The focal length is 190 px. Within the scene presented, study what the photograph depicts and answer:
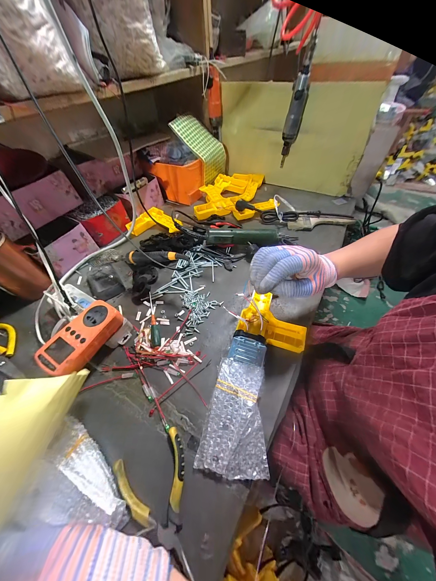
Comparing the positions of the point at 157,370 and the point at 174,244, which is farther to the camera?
the point at 174,244

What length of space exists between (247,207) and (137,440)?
0.609 meters

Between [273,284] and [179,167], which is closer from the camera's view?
[273,284]

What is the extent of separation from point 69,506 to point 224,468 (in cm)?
18.0

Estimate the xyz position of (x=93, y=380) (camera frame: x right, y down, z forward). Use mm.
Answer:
(-215, 156, 335)

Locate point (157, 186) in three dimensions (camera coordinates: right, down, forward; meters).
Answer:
(-0.201, -0.347, 0.644)

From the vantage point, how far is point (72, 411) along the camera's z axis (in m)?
0.301

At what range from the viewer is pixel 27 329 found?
1.334 feet

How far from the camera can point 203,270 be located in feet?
1.583

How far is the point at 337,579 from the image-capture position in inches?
25.76

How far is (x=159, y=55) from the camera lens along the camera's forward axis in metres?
0.462

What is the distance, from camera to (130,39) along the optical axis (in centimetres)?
40.3

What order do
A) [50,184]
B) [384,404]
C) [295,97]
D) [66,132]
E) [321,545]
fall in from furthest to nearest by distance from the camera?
[321,545] → [66,132] → [295,97] → [50,184] → [384,404]

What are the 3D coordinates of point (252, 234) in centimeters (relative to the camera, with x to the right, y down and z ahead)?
(8.7, -14.4, 49.4)

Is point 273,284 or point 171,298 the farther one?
point 171,298

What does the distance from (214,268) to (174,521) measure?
1.364ft

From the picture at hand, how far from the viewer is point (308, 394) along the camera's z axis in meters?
0.409

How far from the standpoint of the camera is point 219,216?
61.4 centimetres

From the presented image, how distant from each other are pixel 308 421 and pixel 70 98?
761mm

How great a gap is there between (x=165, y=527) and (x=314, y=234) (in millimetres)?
637

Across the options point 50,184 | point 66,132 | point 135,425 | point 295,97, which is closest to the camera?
point 135,425

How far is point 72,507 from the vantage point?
0.219 metres

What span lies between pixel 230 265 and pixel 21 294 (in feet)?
1.568
